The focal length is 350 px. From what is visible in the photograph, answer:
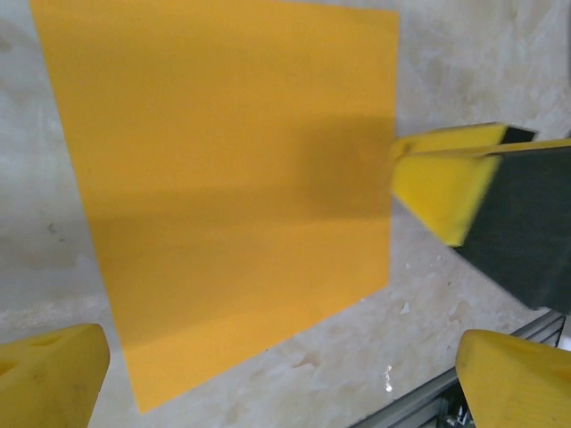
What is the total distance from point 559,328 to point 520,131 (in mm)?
654

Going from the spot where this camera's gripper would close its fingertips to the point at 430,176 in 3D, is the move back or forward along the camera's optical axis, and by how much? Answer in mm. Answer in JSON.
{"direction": "forward", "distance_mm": 36}

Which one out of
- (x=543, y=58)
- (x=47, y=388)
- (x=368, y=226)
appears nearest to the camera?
(x=47, y=388)

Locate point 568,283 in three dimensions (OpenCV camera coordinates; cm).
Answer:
(9.8, 2.2, 11.8)

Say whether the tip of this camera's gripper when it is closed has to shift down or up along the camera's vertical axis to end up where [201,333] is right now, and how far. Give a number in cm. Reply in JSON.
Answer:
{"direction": "down", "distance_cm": 3.0}

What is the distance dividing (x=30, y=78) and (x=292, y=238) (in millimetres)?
146

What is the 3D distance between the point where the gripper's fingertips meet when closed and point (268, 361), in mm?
148

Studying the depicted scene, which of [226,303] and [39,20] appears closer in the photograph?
[39,20]

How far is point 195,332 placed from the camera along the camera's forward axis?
7.52 inches

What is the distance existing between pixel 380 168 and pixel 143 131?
6.31 inches

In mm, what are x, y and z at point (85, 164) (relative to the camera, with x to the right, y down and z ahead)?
(-79, -21, 141)

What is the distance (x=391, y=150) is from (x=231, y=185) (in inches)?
4.97

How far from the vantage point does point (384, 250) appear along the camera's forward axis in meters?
0.272

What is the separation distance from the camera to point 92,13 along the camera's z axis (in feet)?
0.428

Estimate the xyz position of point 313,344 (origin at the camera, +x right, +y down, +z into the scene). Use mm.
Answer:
(24, 91, 251)

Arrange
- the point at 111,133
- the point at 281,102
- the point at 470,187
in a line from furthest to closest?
the point at 281,102, the point at 111,133, the point at 470,187

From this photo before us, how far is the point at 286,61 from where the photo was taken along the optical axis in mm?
182

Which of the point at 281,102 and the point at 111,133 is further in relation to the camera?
the point at 281,102

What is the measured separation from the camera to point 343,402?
291mm

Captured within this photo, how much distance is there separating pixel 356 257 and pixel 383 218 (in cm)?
3.6

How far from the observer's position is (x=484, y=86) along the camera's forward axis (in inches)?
11.70

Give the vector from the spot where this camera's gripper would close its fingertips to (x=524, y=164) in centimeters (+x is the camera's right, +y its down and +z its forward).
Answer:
(7.6, -5.1, 1.5)

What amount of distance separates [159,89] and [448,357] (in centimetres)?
40.0

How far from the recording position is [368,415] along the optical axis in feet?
1.050

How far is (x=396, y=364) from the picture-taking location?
326 millimetres

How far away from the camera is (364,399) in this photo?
0.309 meters

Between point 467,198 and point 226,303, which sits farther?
point 226,303
